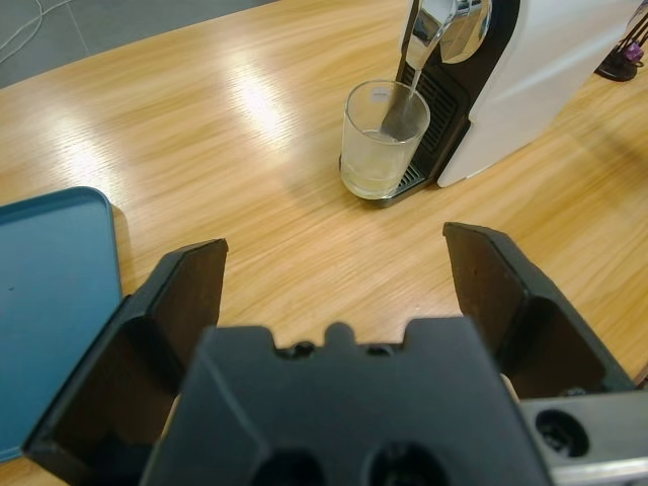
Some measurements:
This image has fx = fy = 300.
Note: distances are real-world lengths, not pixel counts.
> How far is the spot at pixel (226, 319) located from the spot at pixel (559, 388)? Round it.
10 inches
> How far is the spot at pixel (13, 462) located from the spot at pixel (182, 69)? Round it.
18 inches
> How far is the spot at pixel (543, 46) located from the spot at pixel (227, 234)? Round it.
12 inches
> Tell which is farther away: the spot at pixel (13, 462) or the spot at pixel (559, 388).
the spot at pixel (13, 462)
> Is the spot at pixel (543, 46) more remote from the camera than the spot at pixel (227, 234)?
no
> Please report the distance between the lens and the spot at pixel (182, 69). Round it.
16 inches
